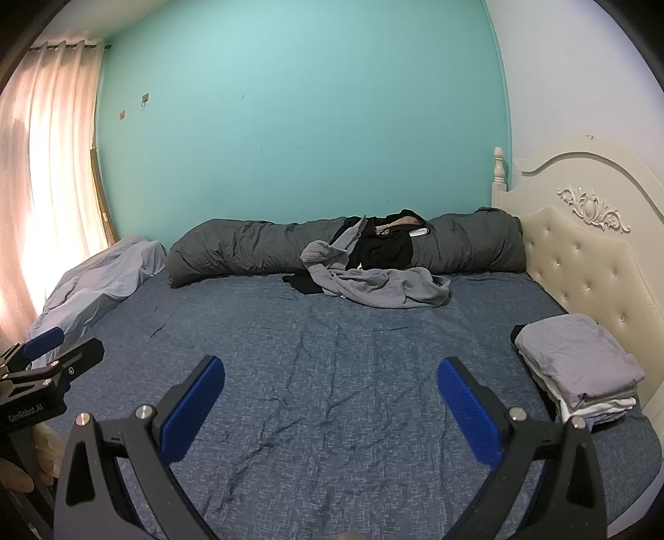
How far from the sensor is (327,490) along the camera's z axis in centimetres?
34.7

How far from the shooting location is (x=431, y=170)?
1.168 meters

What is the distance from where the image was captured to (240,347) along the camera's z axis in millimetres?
727

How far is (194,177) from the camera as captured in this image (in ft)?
4.292

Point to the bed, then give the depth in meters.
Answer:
(332, 374), 0.620 meters

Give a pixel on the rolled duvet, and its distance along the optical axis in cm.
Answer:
[249,249], 112.6 cm

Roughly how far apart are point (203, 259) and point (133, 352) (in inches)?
21.68

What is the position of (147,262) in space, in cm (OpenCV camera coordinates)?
(-108.2, -13.7, 120.9)

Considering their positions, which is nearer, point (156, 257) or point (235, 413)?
point (235, 413)

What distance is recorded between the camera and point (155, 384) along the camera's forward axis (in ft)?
1.857

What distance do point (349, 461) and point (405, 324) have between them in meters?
0.476

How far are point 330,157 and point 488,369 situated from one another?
3.865ft

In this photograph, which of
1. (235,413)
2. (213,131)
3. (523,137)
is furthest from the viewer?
(213,131)

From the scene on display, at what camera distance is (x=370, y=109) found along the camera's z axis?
3.490 feet

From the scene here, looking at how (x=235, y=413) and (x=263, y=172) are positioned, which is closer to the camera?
(x=235, y=413)

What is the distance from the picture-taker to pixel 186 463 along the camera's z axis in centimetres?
37.3

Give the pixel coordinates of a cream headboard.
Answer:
(581,249)

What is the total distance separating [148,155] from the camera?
48.67 inches

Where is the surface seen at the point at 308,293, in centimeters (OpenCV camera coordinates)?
(-9.1, 3.0, 99.2)

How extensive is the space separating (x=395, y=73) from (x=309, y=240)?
1002mm
